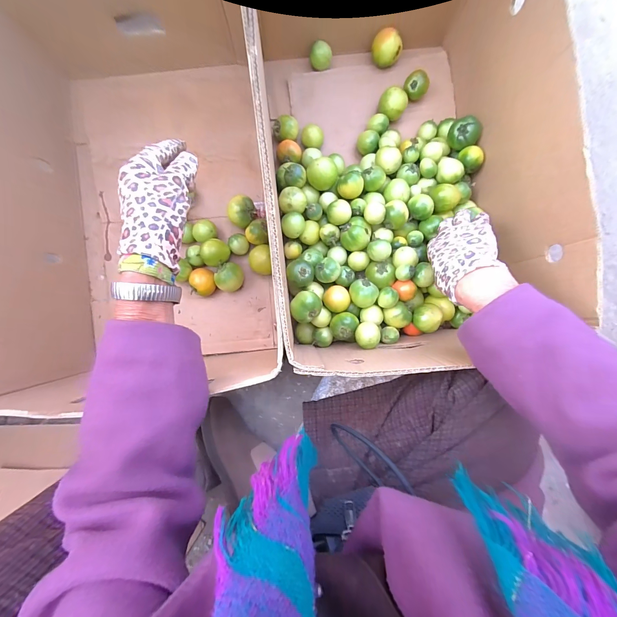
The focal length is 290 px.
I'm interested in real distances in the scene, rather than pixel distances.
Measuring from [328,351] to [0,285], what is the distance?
17.00 inches

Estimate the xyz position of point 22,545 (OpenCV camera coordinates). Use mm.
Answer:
(-257, 213, 263)

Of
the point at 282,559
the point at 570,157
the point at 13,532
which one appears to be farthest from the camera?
the point at 570,157

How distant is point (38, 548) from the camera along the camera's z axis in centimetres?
26.5

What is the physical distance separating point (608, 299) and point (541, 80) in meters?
0.431

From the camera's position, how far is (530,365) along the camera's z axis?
26.0 centimetres

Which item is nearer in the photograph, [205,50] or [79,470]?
[79,470]

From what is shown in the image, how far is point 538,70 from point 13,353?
0.750 meters

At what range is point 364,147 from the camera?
1.633ft

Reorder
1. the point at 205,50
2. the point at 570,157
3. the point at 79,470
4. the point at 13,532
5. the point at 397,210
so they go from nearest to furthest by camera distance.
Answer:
the point at 79,470, the point at 13,532, the point at 570,157, the point at 397,210, the point at 205,50

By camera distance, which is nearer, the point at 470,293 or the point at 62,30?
the point at 470,293

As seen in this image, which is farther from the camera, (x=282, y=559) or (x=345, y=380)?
(x=345, y=380)

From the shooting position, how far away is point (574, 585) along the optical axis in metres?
0.128

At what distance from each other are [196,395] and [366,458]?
0.233 metres

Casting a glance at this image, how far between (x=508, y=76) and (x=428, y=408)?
471mm

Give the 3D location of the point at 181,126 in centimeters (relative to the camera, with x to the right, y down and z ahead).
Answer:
(-21.8, -31.1, 50.3)

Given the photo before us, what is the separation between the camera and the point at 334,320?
1.478 ft

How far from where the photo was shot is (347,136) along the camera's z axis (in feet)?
1.701

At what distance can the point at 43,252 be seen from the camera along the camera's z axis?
0.438 m

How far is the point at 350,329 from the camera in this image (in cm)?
43.4

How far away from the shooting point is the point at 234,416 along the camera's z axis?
1.562 feet

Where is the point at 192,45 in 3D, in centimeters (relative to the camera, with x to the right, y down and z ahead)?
(-24.4, -55.2, 61.5)

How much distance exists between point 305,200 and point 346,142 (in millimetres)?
164
